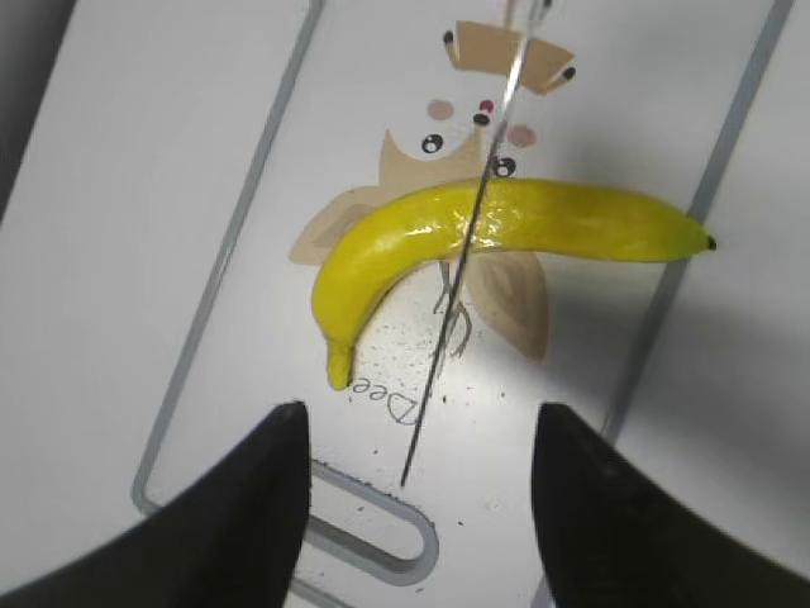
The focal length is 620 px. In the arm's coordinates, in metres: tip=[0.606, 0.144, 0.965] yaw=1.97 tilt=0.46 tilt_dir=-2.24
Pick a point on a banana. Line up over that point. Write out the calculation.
Banana: pixel (506, 222)
Going straight down, the gripper lands at: (502, 369)
Gap right in the picture: about 0.004 m
Gap up in the picture: about 0.067 m
Picture right, in the arm's axes = (cos(yaw), sin(yaw)) = (cos(1.97), sin(1.97)) = (-0.389, 0.921)
Picture up, in the arm's axes = (-sin(yaw), cos(yaw)) = (-0.921, -0.389)
Move = gap right * picture right + gap up * picture up = 0.004 * (-0.389, 0.921) + 0.067 * (-0.921, -0.389) = (-0.063, -0.022) m
Target = tip + move = (0.606, 0.144) + (-0.063, -0.022) = (0.543, 0.122) m
Length of the move = sqrt((-0.063)^2 + (-0.022)^2) = 0.067 m
Already lined up (within 0.02 m)? 0.067 >= 0.02, so no
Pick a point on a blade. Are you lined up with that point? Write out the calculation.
Blade: pixel (462, 253)
Going straight down, the gripper lands at: (502, 369)
Gap right in the picture: about -0.016 m
Gap up in the picture: about 0.054 m
Picture right, in the arm's axes = (cos(yaw), sin(yaw)) = (cos(1.97), sin(1.97)) = (-0.389, 0.921)
Picture up, in the arm's axes = (-sin(yaw), cos(yaw)) = (-0.921, -0.389)
Move = gap right * picture right + gap up * picture up = -0.016 * (-0.389, 0.921) + 0.054 * (-0.921, -0.389) = (-0.044, -0.036) m
Target = tip + move = (0.606, 0.144) + (-0.044, -0.036) = (0.562, 0.108) m
Length of the move = sqrt((-0.044)^2 + (-0.036)^2) = 0.057 m
Lined up (within 0.02 m)? 0.057 >= 0.02, so no
